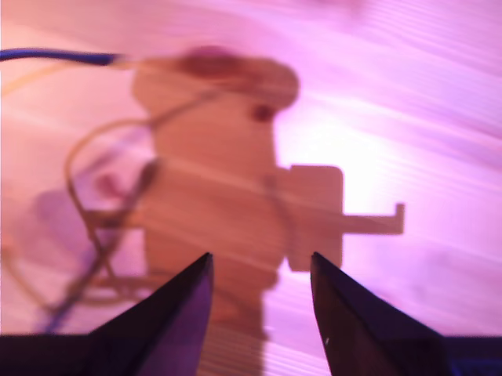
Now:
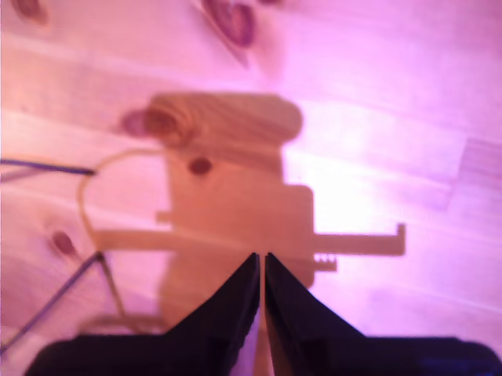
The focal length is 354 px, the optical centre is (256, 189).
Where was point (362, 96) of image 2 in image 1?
[433, 41]
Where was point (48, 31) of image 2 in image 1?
out of view
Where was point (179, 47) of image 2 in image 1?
out of view
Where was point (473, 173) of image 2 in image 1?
out of view
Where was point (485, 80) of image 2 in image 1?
out of view
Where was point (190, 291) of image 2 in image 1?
[232, 242]
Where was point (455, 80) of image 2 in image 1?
out of view
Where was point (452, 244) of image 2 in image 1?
out of view
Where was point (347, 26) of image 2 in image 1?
out of view
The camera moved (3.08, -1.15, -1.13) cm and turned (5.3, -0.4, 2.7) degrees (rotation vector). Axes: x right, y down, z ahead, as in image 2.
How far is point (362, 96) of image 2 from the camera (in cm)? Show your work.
Same point in image 1: (433, 41)
Lens distortion: small
With the camera's turn undone = (433, 41) rotated by (-5.3, 0.4, -2.7) degrees = (424, 70)
Shift in x = 424 − 362 = 62 px
Pixels from centre = 424 − 256 = 168 px
Depth = (focal length × move right − pixels from centre × move ahead) ÷ shift = (354 × 3.08 − 168 × (-1.13)) ÷ 62 = (1090.32 − (-189.84)) ÷ 62 = 1280.16 ÷ 62 = 20.6 cm
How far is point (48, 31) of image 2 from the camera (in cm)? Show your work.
Same point in image 1: out of view, so can't triangulate
Depth by eye ≈ 22.2 cm
